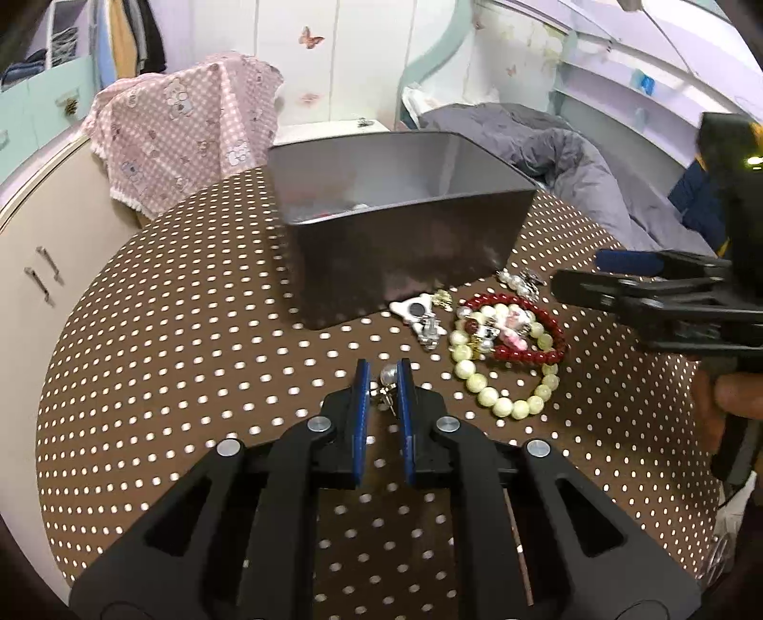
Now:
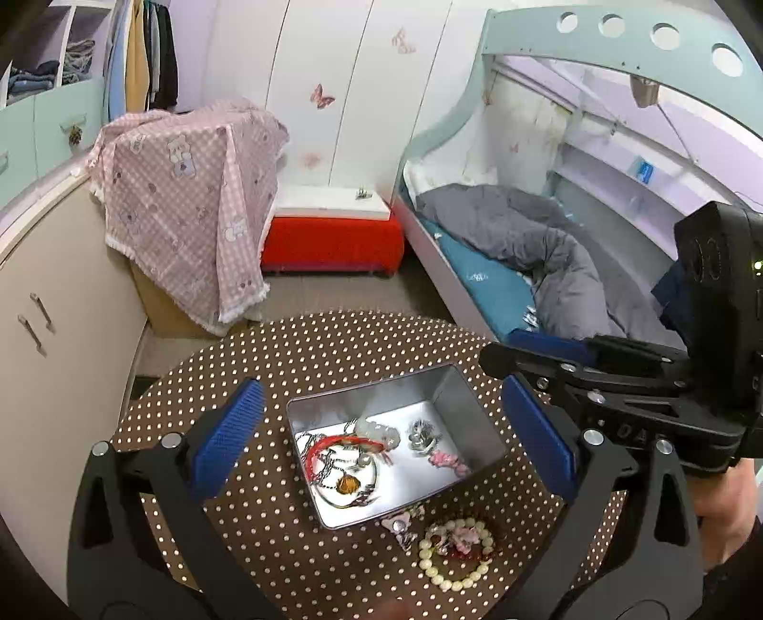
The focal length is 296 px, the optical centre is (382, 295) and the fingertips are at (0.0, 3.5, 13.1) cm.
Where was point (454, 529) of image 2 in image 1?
[495, 316]
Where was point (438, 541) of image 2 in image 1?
[475, 329]
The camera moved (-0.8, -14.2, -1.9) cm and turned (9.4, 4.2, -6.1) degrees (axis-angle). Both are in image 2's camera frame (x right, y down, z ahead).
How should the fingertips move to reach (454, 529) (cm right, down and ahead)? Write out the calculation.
Match in image 1: (495, 316)
Lens distortion: too large to triangulate
Estimated depth ≈ 17.4 cm
Right of the camera ≈ 5.7 cm
Down from the camera ≈ 18.6 cm
From the fingertips = (right, down, depth) - fingertips = (5.7, 18.6, 17.4) - (0.0, 3.5, 13.1) = (5.7, 15.1, 4.3) cm
Between the fingers? no
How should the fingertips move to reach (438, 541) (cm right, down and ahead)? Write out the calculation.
Match in image 1: (475, 329)
Lens distortion: too large to triangulate
Estimated depth ≈ 16.4 cm
Right of the camera ≈ 4.2 cm
Down from the camera ≈ 18.8 cm
From the fingertips = (right, down, depth) - fingertips = (4.2, 18.8, 16.4) - (0.0, 3.5, 13.1) = (4.2, 15.3, 3.3) cm
Between the fingers? no
